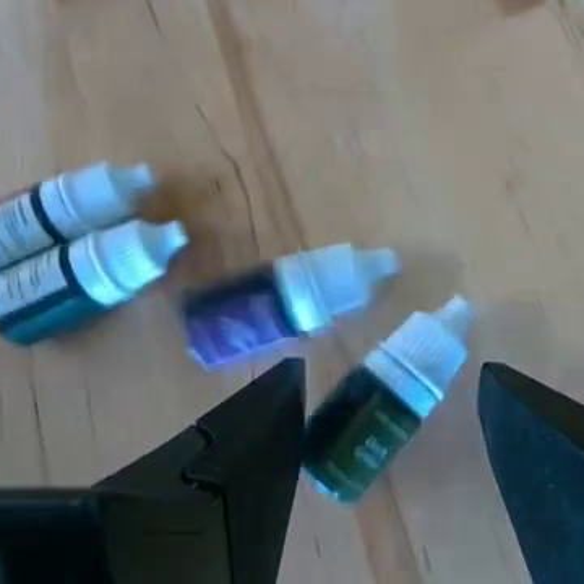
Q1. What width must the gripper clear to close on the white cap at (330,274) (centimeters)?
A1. 1.5 cm

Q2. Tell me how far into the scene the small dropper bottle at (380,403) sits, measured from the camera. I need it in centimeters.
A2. 10.4 cm

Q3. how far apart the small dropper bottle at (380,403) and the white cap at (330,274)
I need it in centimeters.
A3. 3.0 cm

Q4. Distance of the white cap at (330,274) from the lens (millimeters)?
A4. 116 mm

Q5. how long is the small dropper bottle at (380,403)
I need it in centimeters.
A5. 5.1 cm

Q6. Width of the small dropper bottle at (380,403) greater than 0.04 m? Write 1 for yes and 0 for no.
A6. 0

